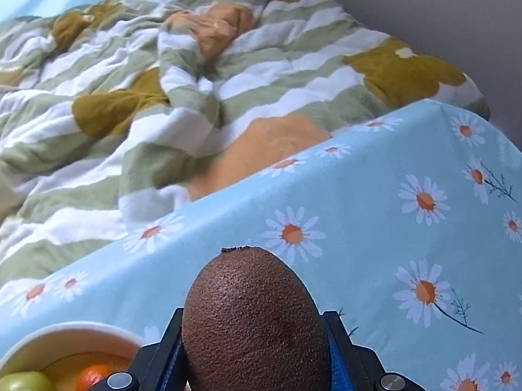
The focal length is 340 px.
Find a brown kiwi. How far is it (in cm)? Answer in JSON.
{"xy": [252, 328], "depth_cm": 9.2}
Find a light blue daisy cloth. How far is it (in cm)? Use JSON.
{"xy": [416, 225], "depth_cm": 30.3}
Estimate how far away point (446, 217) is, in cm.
30.9
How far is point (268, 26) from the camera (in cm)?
73.2
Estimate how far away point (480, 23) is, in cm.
59.0
